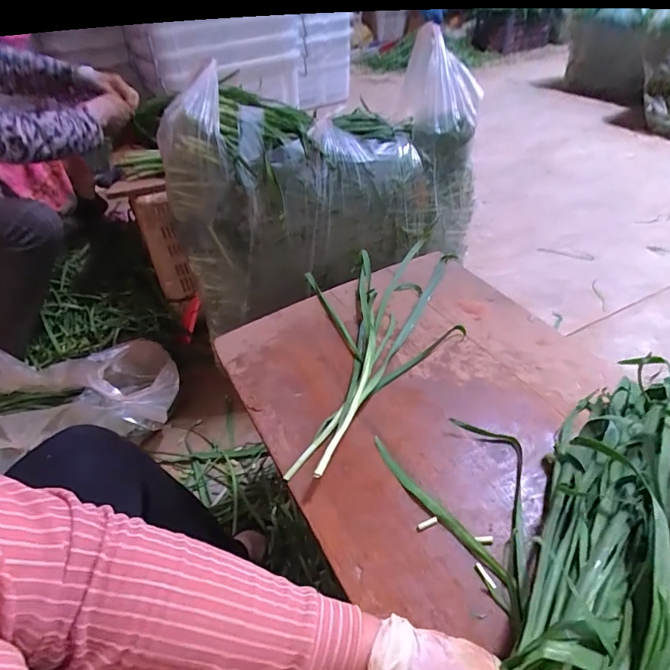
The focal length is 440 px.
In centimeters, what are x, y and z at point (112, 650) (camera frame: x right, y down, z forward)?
(-11.7, 16.6, 23.4)

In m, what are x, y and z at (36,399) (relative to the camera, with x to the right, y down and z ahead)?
(-0.649, 0.141, 0.962)

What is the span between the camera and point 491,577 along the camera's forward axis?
40.2 centimetres

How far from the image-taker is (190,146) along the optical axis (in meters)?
0.77

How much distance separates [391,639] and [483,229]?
1.42 m

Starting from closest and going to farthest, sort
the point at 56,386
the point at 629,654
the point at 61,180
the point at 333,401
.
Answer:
the point at 629,654, the point at 333,401, the point at 56,386, the point at 61,180

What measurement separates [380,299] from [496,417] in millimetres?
257

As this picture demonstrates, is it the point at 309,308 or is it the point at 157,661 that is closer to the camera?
the point at 157,661

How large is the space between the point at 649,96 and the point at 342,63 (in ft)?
4.38

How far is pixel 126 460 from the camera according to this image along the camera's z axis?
43.1 cm

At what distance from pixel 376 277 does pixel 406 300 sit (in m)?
0.08

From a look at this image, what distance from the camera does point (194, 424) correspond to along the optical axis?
988 mm

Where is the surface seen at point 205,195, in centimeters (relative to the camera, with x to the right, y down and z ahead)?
(-22.3, -24.2, 76.6)

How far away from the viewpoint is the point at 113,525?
25.8cm

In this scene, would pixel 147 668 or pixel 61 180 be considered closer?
pixel 147 668

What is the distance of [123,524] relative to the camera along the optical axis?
26.4 centimetres

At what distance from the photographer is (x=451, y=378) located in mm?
575

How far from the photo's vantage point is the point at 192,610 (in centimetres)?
24.5

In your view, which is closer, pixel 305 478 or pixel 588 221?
pixel 305 478

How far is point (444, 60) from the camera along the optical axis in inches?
29.95

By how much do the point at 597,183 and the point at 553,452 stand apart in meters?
1.54

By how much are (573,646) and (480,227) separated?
1.39 m

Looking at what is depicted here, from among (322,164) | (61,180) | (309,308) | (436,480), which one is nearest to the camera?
(436,480)
